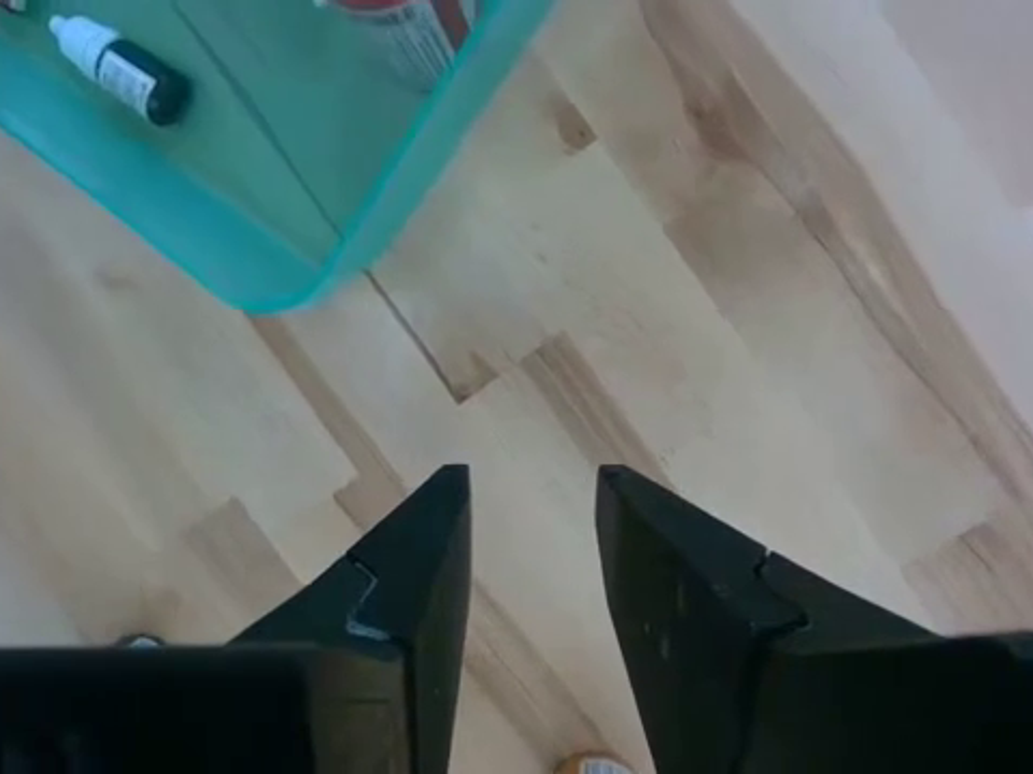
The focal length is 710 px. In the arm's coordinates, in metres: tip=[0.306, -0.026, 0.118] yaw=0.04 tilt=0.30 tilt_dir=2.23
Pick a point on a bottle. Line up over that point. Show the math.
Bottle: pixel (119, 65)
Going straight down, the gripper lands at: (581, 397)
Offset right in the picture ≈ -0.147 m
Offset up in the picture ≈ 0.106 m
Picture right, in the arm's axes = (cos(yaw), sin(yaw)) = (cos(0.04), sin(0.04)) = (0.999, 0.040)
Picture up, in the arm's axes = (-sin(yaw), cos(yaw)) = (-0.040, 0.999)
Move = offset right × picture right + offset up × picture up = -0.147 × (0.999, 0.040) + 0.106 × (-0.040, 0.999) = (-0.151, 0.100) m
New position = tip + move = (0.306, -0.026) + (-0.151, 0.100) = (0.155, 0.074) m
Distance to move = √((-0.151)² + 0.100²) = 0.181 m
Lined up before the move (within 0.02 m)? 0.181 ≥ 0.02, so no
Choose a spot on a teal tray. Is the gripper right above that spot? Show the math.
Teal tray: pixel (272, 192)
Going straight down, the gripper lands at: (581, 397)
Offset right in the picture ≈ -0.105 m
Offset up in the picture ≈ 0.068 m
Picture right, in the arm's axes = (cos(yaw), sin(yaw)) = (cos(0.04), sin(0.04)) = (0.999, 0.040)
Picture up, in the arm's axes = (-sin(yaw), cos(yaw)) = (-0.040, 0.999)
Move = offset right × picture right + offset up × picture up = -0.105 × (0.999, 0.040) + 0.068 × (-0.040, 0.999) = (-0.108, 0.064) m
New position = tip + move = (0.306, -0.026) + (-0.108, 0.064) = (0.198, 0.038) m
Distance to move = √((-0.108)² + 0.064²) = 0.126 m
Lined up (within 0.02 m)? 0.126 ≥ 0.02, so no
